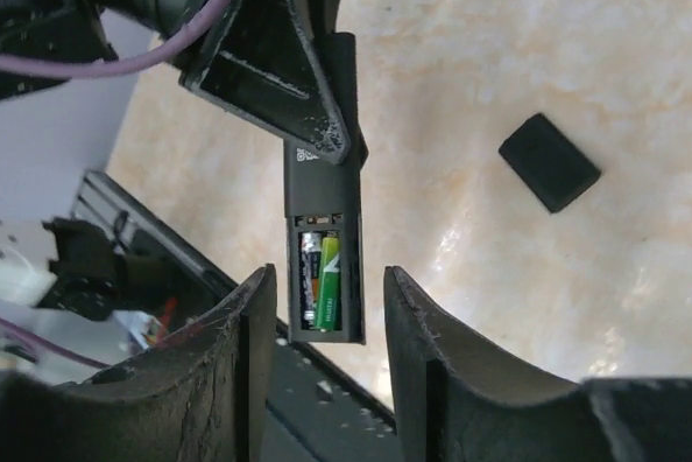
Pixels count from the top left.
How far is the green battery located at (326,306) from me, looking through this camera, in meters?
0.235
